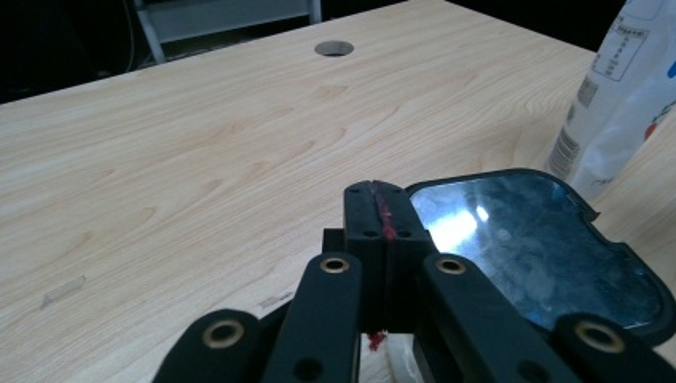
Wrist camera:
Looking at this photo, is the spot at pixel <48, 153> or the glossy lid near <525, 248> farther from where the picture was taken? the spot at pixel <48, 153>
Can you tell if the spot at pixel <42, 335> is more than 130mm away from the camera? yes
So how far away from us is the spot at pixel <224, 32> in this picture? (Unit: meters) approx. 1.548m
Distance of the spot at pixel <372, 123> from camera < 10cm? no
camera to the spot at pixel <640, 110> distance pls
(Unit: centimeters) approx. 18.9cm
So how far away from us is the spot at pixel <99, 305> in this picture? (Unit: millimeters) approx. 195mm
